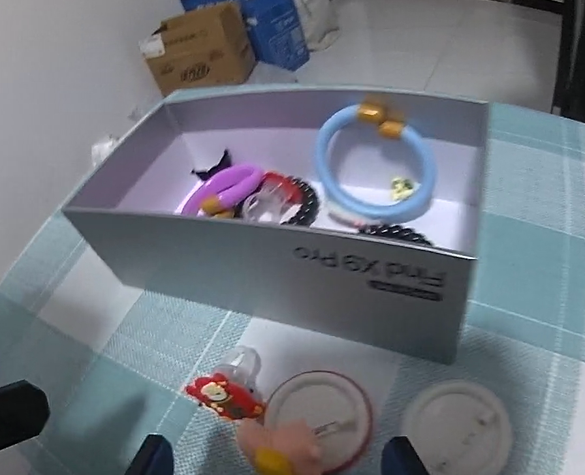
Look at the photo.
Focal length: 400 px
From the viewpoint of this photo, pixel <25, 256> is 10.6 in away.
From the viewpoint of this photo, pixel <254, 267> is 5.8 in away.
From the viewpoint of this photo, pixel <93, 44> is 37.1 in away.
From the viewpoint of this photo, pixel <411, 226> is 7.7 in away.
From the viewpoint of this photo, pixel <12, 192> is 33.0 in away.
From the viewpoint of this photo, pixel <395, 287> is 4.8 in away.
